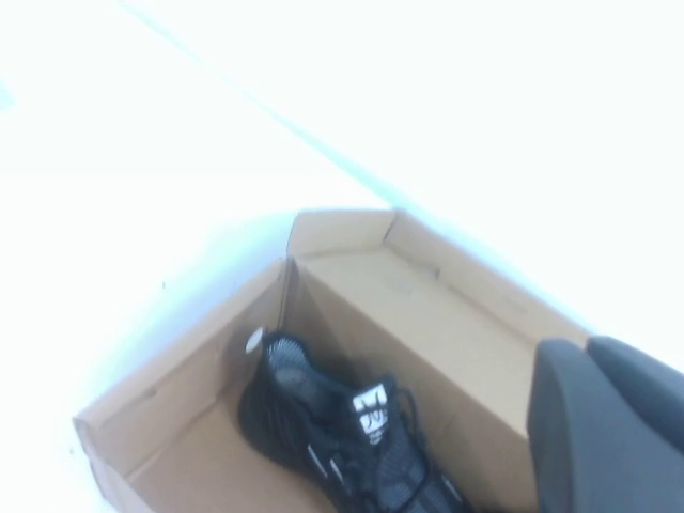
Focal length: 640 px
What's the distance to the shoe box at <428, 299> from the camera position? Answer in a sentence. The range from the camera to the shoe box at <428, 299> is 59.2 cm.
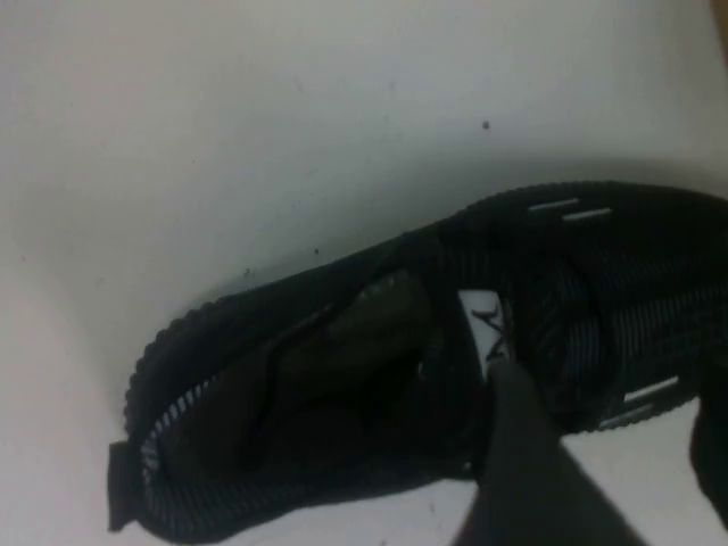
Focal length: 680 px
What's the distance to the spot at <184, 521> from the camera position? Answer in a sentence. The range from the camera to the spot at <184, 521> is 25.0 cm.
